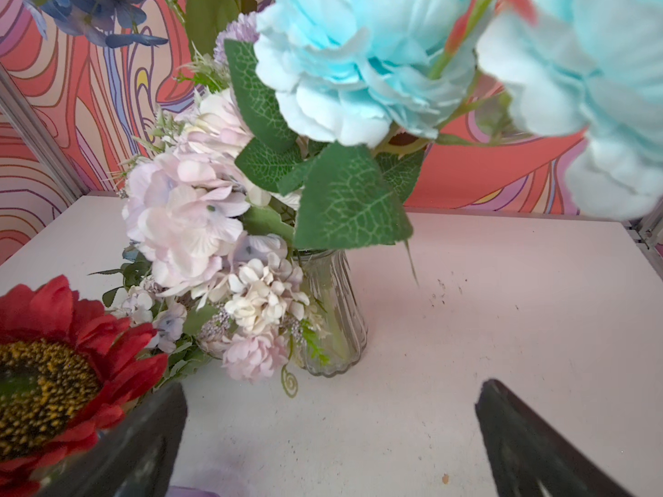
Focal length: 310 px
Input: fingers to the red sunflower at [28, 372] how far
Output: The fingertips are 11.5 cm from the red sunflower at [28, 372].
